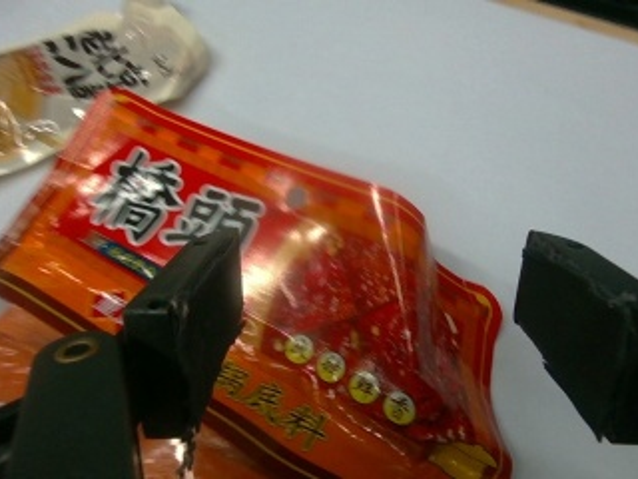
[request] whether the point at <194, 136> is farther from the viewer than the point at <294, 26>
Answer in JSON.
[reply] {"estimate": false}
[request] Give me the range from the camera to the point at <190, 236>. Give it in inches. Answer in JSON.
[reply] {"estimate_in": 6}
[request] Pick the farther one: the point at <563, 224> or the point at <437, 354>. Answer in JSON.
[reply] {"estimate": "point at <563, 224>"}
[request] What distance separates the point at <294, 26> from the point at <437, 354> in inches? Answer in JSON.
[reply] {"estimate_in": 8}
